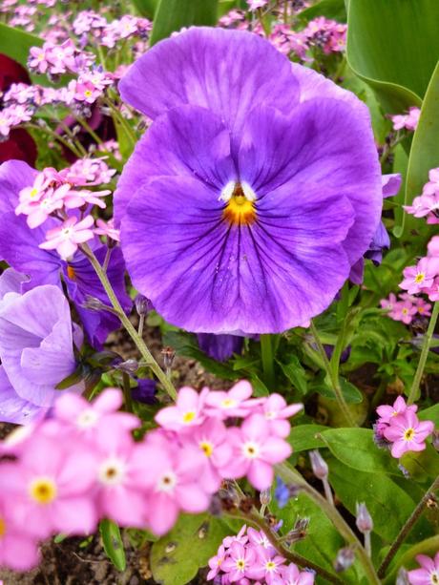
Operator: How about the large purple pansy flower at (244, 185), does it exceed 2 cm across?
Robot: yes
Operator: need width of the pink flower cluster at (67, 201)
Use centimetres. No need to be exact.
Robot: 2 cm
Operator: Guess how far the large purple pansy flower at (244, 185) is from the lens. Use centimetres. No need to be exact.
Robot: 23 cm
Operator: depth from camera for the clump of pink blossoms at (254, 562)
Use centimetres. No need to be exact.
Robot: 22 cm
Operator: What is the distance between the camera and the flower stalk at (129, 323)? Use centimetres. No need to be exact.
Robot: 22 cm
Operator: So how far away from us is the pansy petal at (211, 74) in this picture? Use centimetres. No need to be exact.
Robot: 22 cm
